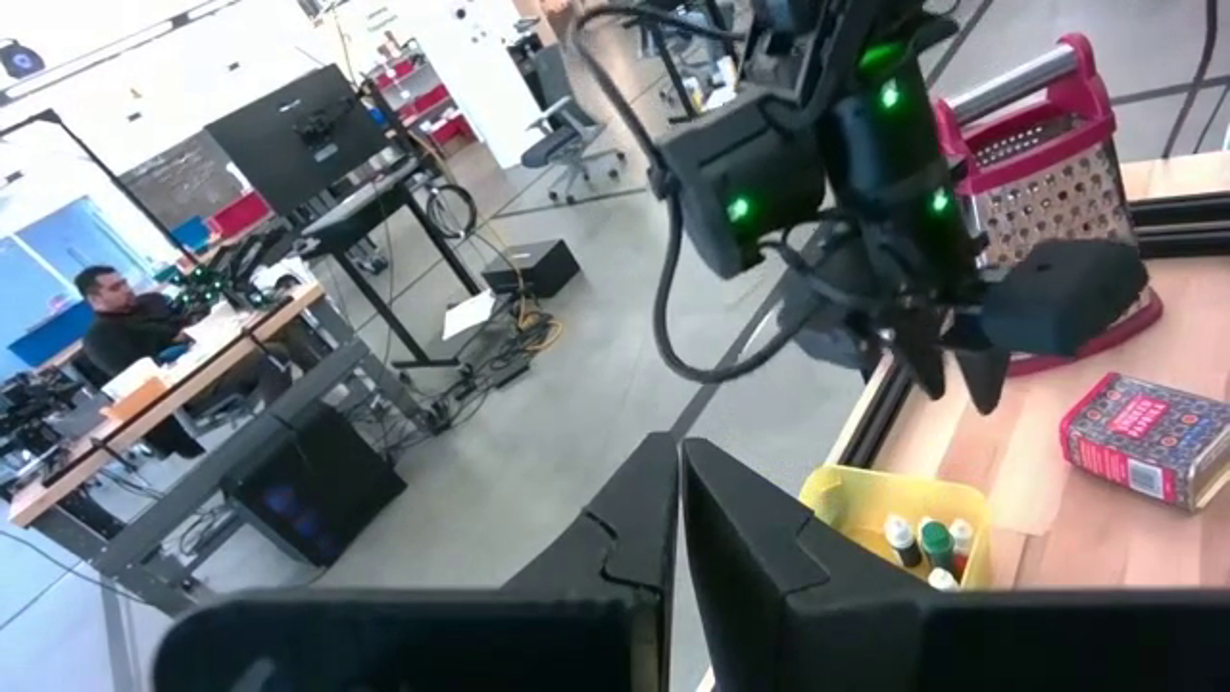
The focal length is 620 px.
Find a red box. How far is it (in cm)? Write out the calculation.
Pixel: (1148, 427)
Edge pixels: (1134, 490), (1161, 384)
Apparent size = sqrt((1161 - 1134)**2 + (490 - 384)**2) = 109 px
True size ~ 7.7 cm
Distance from the camera = focal length * true size / apparent size = 620 * 7.7 / 109 = 43.8 cm
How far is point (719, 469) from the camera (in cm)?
9.0
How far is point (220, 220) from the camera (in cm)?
463.8
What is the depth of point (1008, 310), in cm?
27.2
